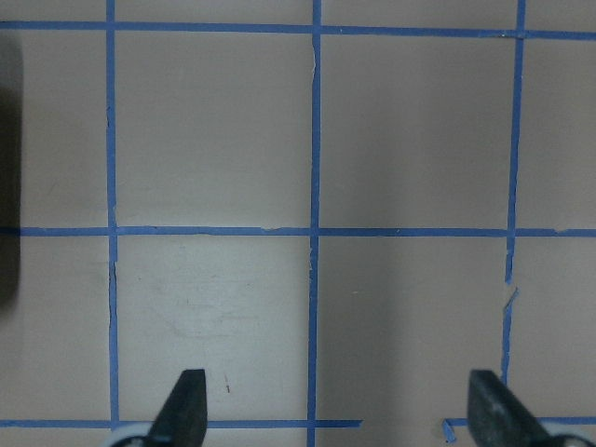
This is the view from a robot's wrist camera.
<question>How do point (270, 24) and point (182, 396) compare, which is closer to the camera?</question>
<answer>Point (182, 396).</answer>
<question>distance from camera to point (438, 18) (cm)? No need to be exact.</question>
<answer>51 cm.</answer>
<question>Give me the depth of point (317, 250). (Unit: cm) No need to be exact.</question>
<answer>53 cm.</answer>
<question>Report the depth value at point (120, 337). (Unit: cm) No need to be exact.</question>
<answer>53 cm.</answer>
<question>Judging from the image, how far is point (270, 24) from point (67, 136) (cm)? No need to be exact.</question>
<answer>27 cm.</answer>
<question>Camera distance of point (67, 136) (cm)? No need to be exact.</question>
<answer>51 cm.</answer>
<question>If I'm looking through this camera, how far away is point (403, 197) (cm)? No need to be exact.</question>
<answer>53 cm.</answer>
